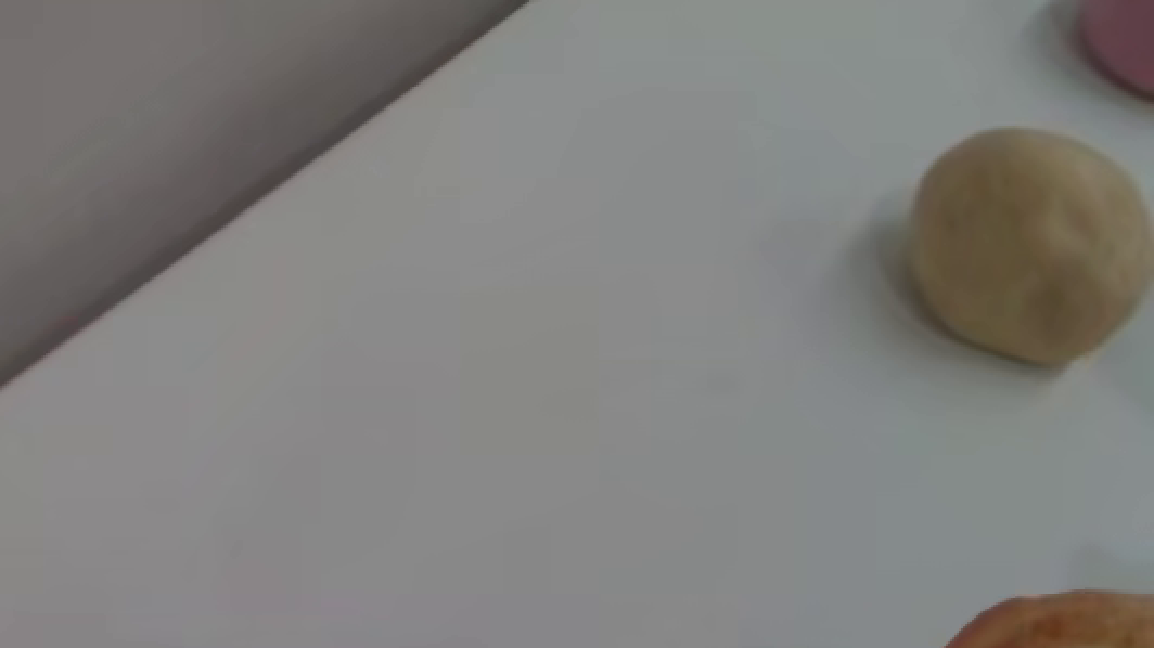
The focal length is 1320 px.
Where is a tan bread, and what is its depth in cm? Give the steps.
Position in the image: (1031, 252)
Edges: (1003, 354), (1062, 136)
Apparent size = sqrt((1062 - 1003)**2 + (354 - 136)**2) = 226 px
Real size ~ 5.8 cm
Distance from the camera = focal length * real size / apparent size = 1320 * 5.8 / 226 = 33.9 cm
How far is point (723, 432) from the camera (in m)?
0.35
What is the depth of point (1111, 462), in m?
0.35
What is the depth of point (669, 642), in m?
0.32
